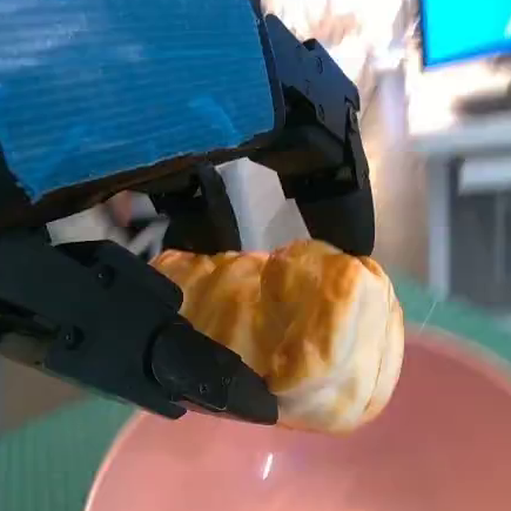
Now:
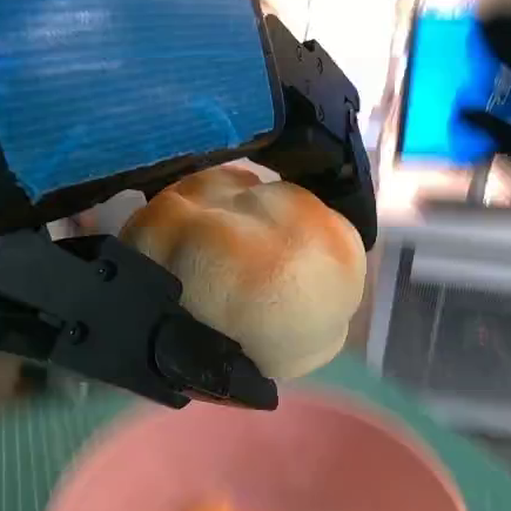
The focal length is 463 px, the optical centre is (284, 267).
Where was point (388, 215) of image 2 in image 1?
[424, 134]
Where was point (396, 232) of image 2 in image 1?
[437, 145]
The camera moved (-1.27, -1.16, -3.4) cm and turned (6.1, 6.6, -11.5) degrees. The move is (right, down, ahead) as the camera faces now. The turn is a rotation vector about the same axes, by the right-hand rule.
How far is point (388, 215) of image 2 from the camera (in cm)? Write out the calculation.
In image 1: (424, 134)
Lens distortion: small
Corrected for the turn = (424, 134) rotated by (-6.1, -6.6, 11.5) degrees = (383, 212)
Shift in x = 383 − 388 = -5 px, too small to triangulate
Depth ≈ 102.2 cm
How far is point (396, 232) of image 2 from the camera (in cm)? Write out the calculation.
In image 1: (437, 145)
Lens distortion: small
Corrected for the turn = (437, 145) rotated by (-6.1, -6.6, 11.5) degrees = (393, 225)
Shift in y = 225 − 232 = -7 px, too small to triangulate
Depth ≈ 100.1 cm
